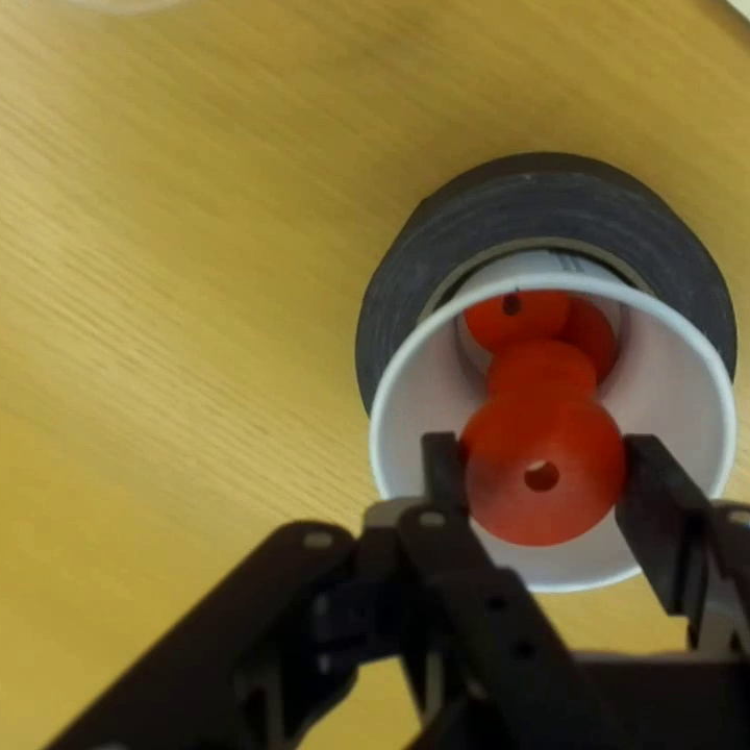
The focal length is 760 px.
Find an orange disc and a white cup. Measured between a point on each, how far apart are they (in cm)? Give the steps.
Orange disc: at (542, 441), depth ≈ 16.0 cm
White cup: at (667, 397), depth ≈ 21.1 cm
Gap across the image ≈ 4.4 cm
Depth gap = 21.1 - 16.0 = 5.1 cm
Total distance = √(gap across the image² + depth gap²) = √(4.4² + 5.1²) = 6.7 cm
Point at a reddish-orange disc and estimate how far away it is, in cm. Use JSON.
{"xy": [589, 331], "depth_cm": 23.2}
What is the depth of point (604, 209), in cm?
22.4
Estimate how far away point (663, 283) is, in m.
0.23
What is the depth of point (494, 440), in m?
0.16
